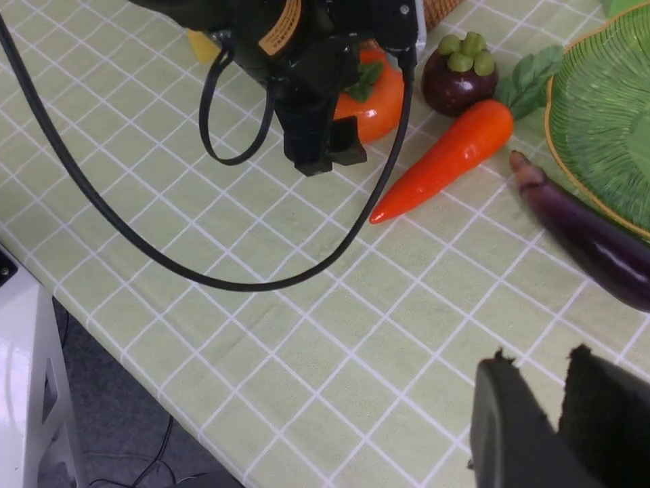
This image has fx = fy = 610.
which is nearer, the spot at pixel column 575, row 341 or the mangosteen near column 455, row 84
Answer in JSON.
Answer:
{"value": "spot at pixel column 575, row 341"}
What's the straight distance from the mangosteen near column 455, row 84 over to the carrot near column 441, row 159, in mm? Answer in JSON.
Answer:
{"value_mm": 70}
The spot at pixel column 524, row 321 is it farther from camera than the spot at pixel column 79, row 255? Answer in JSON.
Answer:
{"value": false}
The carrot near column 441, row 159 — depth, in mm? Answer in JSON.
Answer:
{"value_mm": 504}
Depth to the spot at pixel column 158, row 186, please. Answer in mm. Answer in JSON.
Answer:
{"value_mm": 577}
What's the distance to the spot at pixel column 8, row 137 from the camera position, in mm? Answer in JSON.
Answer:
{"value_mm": 642}
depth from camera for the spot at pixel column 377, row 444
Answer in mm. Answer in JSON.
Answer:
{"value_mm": 431}
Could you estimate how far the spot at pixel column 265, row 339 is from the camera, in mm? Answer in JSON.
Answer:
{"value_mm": 483}
